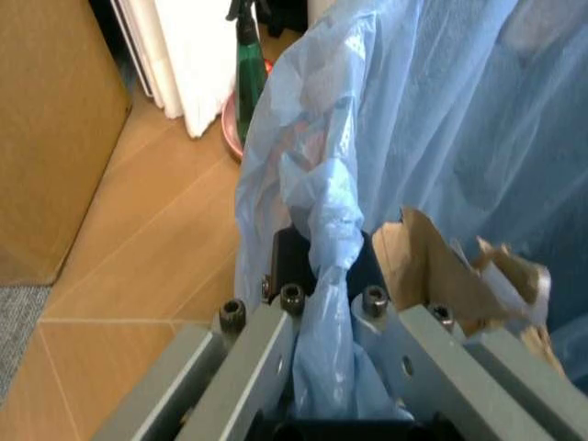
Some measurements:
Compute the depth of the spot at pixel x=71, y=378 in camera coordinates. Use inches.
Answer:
~15.7 inches
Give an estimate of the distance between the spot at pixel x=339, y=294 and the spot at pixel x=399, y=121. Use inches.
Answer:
~5.1 inches
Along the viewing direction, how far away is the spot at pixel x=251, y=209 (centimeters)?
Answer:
~14.9 centimeters
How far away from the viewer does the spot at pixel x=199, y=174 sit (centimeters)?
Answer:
~55.5 centimeters
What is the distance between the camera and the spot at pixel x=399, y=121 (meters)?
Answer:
~0.187 meters
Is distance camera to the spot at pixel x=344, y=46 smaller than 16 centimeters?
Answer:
yes
